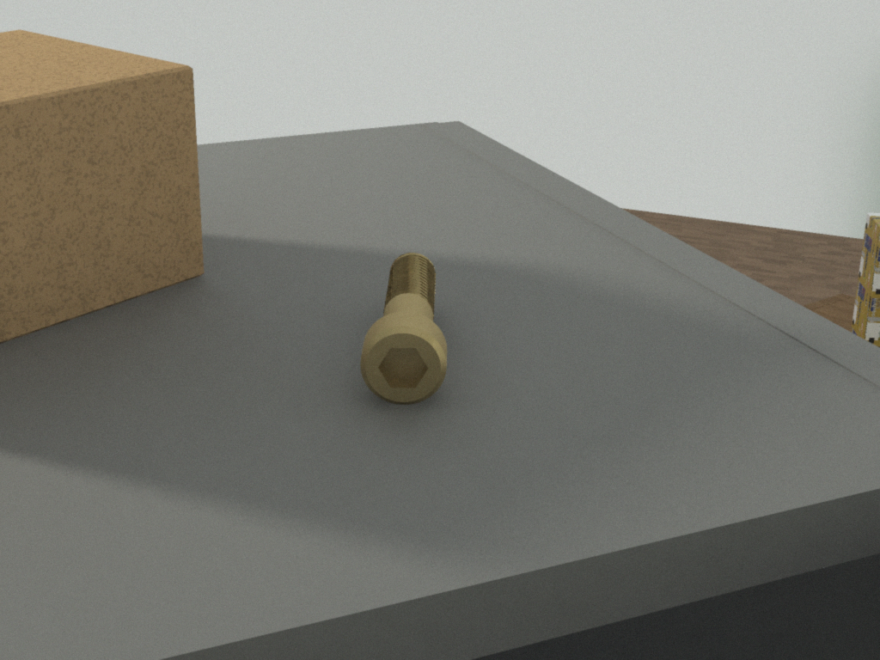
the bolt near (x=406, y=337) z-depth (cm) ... 30
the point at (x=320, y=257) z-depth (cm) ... 39
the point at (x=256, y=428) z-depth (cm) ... 29
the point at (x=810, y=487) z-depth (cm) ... 27
